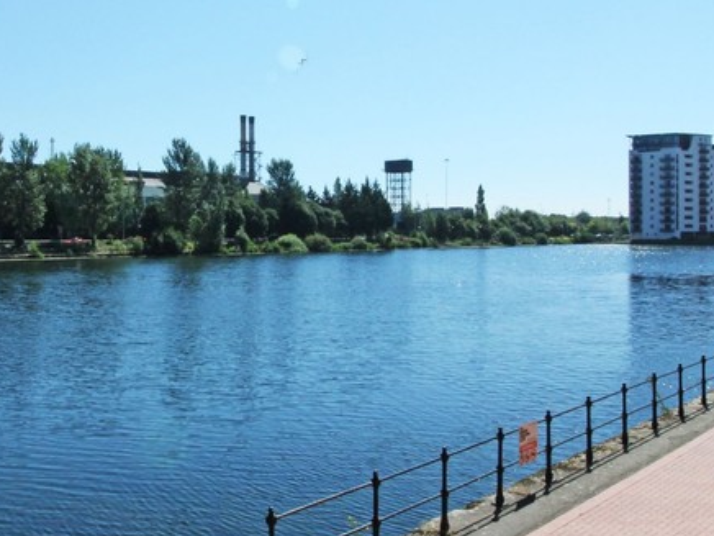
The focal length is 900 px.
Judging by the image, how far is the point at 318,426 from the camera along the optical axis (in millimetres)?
23658

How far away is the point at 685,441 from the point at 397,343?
2214 cm

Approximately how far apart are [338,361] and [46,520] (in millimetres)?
20002

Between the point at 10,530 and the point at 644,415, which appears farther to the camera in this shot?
the point at 644,415

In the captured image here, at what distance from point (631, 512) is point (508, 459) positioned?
752cm

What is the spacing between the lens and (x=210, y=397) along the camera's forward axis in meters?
27.3

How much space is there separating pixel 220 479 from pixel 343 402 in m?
8.80

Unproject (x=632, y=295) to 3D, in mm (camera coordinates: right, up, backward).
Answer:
(20189, -2138, -72584)

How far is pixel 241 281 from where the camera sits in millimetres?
79268

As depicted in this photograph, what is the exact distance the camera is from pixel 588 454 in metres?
16.7

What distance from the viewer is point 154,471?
18933mm

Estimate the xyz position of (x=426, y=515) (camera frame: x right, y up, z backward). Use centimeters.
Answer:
(114, -438, -1636)

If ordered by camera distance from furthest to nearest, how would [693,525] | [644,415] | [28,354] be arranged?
[28,354], [644,415], [693,525]

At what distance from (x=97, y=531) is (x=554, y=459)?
10.7 meters

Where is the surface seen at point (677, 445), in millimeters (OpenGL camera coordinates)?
(5912, -3371, -18427)

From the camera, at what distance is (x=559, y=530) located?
42.4 ft

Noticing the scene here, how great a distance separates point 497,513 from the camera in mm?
13580

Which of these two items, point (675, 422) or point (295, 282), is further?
point (295, 282)

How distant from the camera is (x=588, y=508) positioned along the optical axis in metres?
14.0

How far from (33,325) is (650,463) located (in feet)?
113

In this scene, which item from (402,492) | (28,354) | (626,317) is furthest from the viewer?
(626,317)

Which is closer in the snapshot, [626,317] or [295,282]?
[626,317]

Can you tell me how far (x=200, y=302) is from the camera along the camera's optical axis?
57960 millimetres
